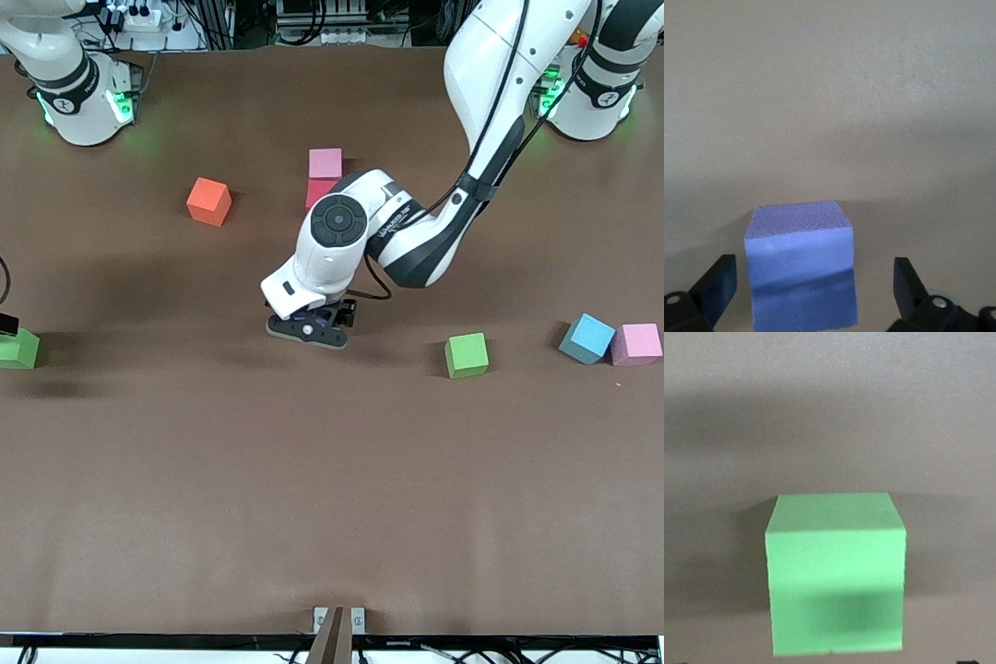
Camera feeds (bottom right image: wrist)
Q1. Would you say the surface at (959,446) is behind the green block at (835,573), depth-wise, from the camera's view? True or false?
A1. true

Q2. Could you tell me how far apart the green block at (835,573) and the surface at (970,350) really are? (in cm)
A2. Approximately 12.8 cm.

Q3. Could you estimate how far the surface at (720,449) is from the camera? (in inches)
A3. The surface at (720,449) sits about 9.2 in away.

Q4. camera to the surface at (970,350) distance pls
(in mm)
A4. Its depth is about 217 mm.

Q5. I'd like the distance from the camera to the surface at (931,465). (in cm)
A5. 23.5 cm.

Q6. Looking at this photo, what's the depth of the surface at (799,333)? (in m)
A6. I'd estimate 0.215 m.

